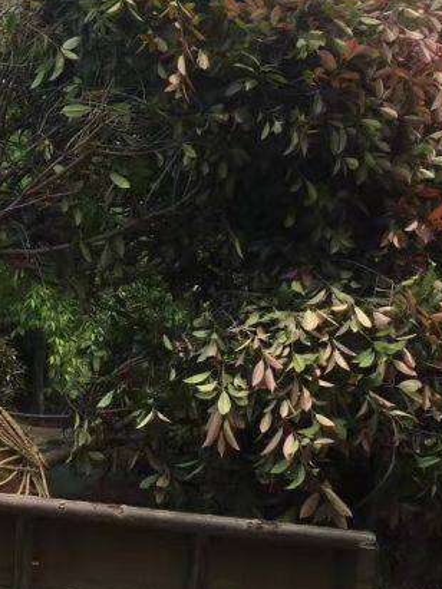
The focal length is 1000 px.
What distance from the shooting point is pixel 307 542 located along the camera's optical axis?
3.65 metres

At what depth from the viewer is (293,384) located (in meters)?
3.63

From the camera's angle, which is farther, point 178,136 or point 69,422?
point 69,422

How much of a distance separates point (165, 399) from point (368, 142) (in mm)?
1277

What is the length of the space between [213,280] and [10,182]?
1.03 meters

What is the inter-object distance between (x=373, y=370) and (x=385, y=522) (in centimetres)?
81

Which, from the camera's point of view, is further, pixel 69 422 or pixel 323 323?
pixel 69 422

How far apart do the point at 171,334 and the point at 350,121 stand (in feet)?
3.66

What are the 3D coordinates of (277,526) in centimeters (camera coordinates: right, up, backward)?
(20, -83, -361)

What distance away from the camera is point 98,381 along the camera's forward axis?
4.32m

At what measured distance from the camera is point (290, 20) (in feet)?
12.6

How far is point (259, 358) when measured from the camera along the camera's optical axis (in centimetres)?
374

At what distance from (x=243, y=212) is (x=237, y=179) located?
0.66 ft

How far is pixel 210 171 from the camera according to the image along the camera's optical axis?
4168 millimetres

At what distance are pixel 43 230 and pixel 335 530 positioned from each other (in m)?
1.91

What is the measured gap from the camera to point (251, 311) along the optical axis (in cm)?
394

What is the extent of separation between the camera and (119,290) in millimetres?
4870

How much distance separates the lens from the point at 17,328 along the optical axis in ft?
25.8

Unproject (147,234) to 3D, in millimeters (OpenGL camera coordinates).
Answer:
(-331, 270, -4466)

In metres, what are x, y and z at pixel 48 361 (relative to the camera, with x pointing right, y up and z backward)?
(-1.50, -0.58, -8.60)
